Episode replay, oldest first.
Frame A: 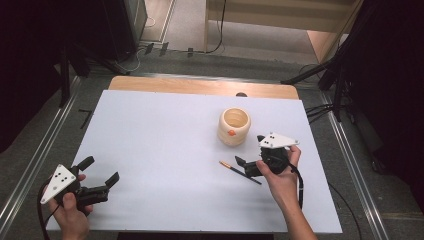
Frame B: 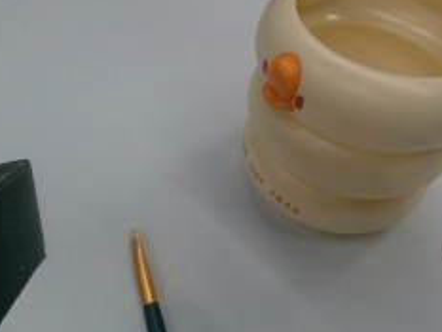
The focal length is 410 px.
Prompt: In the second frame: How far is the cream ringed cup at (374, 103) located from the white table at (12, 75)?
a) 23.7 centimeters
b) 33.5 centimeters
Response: a) 23.7 centimeters

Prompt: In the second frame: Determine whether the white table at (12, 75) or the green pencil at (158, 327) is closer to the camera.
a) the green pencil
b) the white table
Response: a) the green pencil

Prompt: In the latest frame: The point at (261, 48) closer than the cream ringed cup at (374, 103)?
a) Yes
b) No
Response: b) No

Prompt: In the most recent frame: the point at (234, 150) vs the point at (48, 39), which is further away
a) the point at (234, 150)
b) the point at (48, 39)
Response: b) the point at (48, 39)

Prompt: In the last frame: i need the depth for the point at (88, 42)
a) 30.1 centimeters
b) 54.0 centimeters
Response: a) 30.1 centimeters

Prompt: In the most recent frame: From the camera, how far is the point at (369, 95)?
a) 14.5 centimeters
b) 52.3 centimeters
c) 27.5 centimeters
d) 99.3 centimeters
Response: a) 14.5 centimeters

